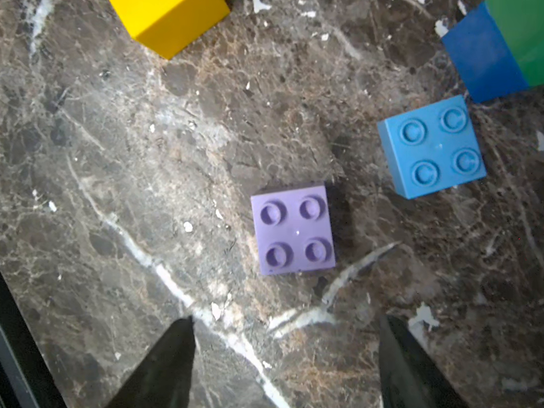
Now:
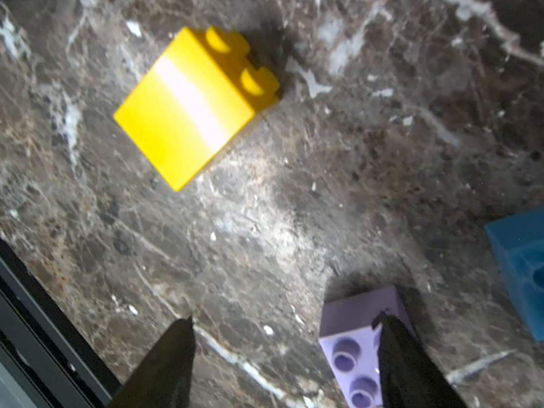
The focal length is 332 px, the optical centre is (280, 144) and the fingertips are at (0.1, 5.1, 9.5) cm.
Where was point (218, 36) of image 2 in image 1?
out of view
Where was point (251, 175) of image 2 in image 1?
[196, 73]
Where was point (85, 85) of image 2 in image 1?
out of view
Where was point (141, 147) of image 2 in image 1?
out of view
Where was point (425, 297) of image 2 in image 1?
[329, 190]
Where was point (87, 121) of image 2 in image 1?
[57, 14]
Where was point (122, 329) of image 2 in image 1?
[34, 230]
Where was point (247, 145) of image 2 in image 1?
[198, 46]
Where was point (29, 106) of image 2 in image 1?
out of view
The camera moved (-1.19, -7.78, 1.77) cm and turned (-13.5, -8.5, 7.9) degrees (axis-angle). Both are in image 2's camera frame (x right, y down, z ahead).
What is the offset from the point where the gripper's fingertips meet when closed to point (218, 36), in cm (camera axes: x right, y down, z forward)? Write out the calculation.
In image 1: out of view, so can't triangulate
Depth ~ 9.9 cm
Right of the camera ~ -1.8 cm
Down from the camera ~ -3.0 cm
From the fingertips = (right, down, depth) - fingertips = (-1.8, -3.0, 9.9) - (0.1, 5.1, 9.5) = (-1.9, -8.1, 0.4) cm
Would closing now pinch that exact spot? no
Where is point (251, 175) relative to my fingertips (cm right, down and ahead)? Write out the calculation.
In image 1: (196, 73)
Lens distortion: small
With the camera's turn undone = (196, 73) rotated by (13.5, 8.5, -7.9) degrees = (228, -1)
Shift in y = -1 - 175 = -176 px
Pixels from centre = -1 - 144 = -145 px
Depth = (focal length * move down - pixels from centre * move ahead) / shift = (332 * (-7.78) - (-145) * 1.77) / (-176) = (-2582.96 - (-256.65)) / (-176) = -2326.31 / (-176) = 13.2 cm
Right of the camera = (x - centre x) * depth / focal length = (251 - 280) * 13.2 / 332 = -1.2 cm
Down from the camera = (y - centre y) * depth / focal length = (175 - 144) * 13.2 / 332 = 1.2 cm
From the fingertips = (right, down, depth) - fingertips = (-1.2, 1.2, 13.2) - (0.1, 5.1, 9.5) = (-1.3, -3.9, 3.7) cm
Would closing now pinch that exact spot? no
